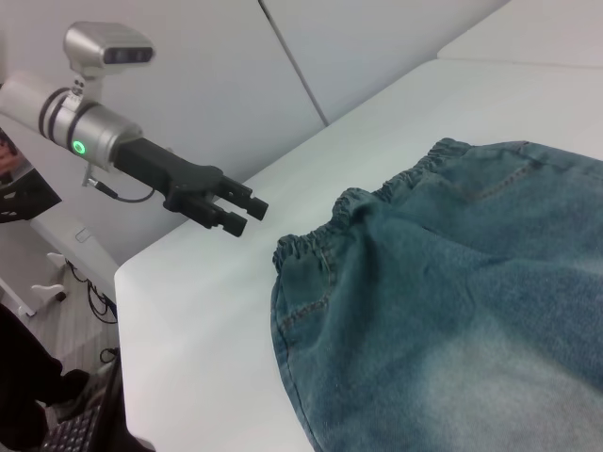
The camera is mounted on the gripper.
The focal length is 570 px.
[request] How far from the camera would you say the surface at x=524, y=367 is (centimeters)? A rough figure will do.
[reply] 36cm.
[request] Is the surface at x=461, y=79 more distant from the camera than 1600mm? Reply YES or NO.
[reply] NO.
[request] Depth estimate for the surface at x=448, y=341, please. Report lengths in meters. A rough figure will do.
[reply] 0.41m.
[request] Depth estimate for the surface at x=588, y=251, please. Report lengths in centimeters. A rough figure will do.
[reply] 41cm.
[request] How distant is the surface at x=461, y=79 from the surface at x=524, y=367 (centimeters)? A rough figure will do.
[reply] 55cm.
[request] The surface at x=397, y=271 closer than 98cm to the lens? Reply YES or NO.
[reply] YES.
